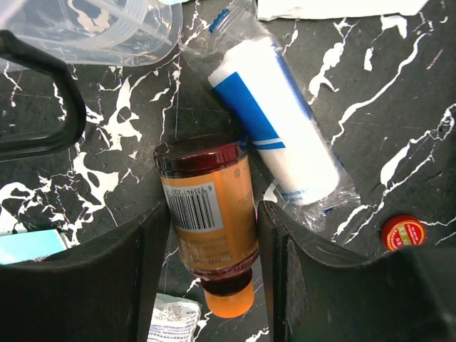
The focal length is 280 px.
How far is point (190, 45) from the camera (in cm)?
14.1
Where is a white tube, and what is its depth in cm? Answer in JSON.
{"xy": [278, 135], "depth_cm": 12.9}
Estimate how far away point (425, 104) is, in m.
0.16
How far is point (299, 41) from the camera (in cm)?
14.3
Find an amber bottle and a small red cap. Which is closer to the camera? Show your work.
Amber bottle: at (210, 235), depth ≈ 12.4 cm
Small red cap: at (401, 231), depth ≈ 17.4 cm
Depths: 12.4 < 17.4
Closer to the camera: amber bottle
